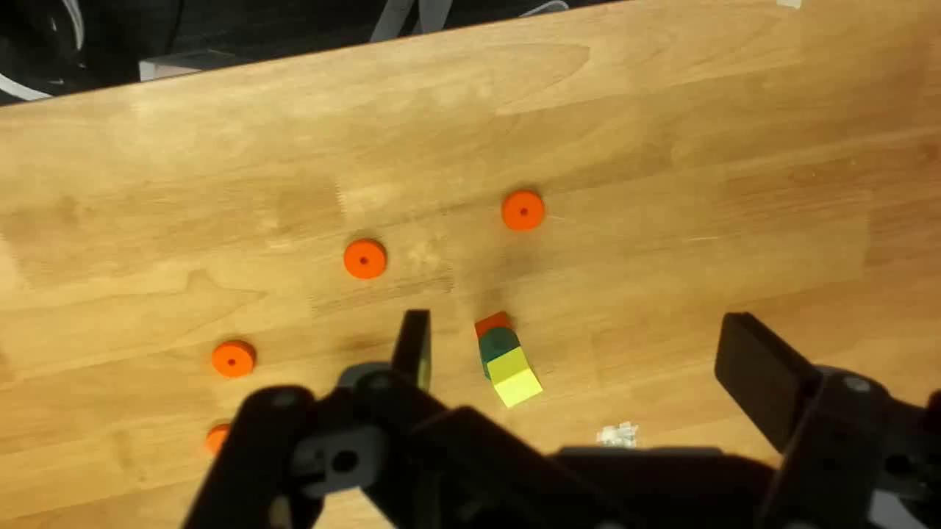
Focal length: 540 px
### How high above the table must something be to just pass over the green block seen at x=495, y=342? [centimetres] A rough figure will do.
Its top is 6 cm up.

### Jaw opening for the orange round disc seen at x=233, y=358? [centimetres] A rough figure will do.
About 4 cm, judging by the image.

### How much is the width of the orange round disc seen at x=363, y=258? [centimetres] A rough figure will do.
Approximately 4 cm.

